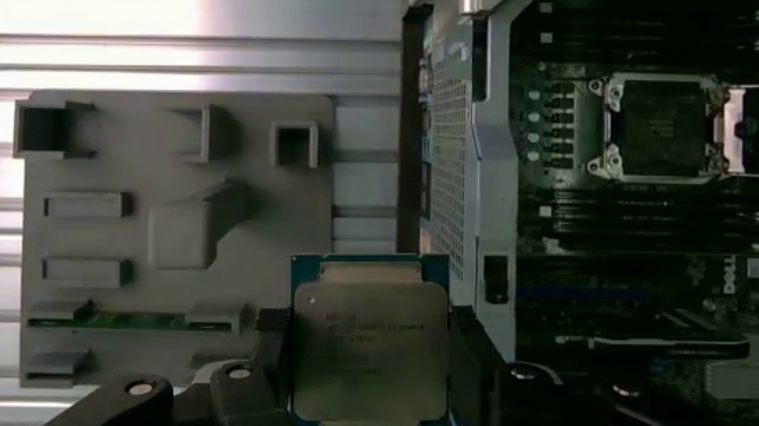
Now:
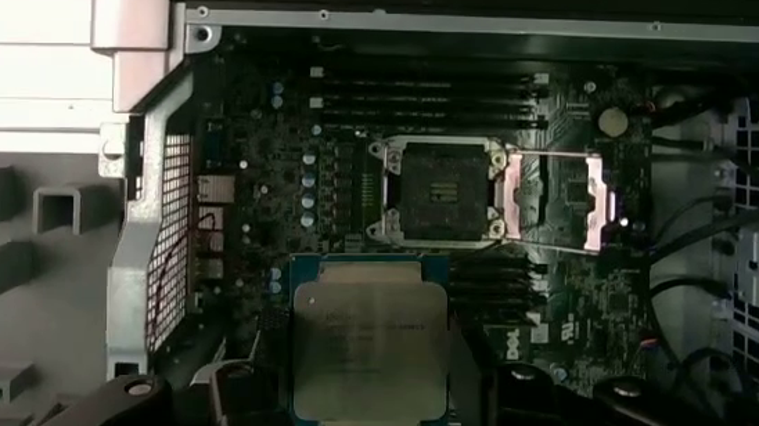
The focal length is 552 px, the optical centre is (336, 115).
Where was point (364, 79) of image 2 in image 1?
[584, 17]
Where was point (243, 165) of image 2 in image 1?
hidden
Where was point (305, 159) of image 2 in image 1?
[530, 95]
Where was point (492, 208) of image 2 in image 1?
[709, 144]
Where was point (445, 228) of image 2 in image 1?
[663, 164]
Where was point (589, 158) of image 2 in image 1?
out of view
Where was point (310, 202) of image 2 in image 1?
[536, 137]
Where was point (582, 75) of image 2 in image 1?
out of view
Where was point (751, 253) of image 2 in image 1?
out of view
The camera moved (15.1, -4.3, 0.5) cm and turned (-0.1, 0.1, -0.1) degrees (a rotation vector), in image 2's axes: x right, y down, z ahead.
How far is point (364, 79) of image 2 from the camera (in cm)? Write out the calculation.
Same point in image 1: (584, 17)
Lens distortion: small
With the camera's turn undone = (584, 17) rotated by (0.1, -0.1, 0.1) degrees = (583, 17)
Parallax in x = 583 - 364 = 219 px
Pixels from centre = 583 - 336 = 247 px
Depth = (focal length * move right - pixels from centre * move ahead) / parallax = (552 * 15.1 - 247 * 0.5) / 219 = (8335.2 - 123.5) / 219 = 8211.7 / 219 = 37.5 cm
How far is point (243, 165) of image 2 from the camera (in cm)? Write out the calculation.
Same point in image 1: hidden, so can't triangulate
Depth by eye: about 36.1 cm
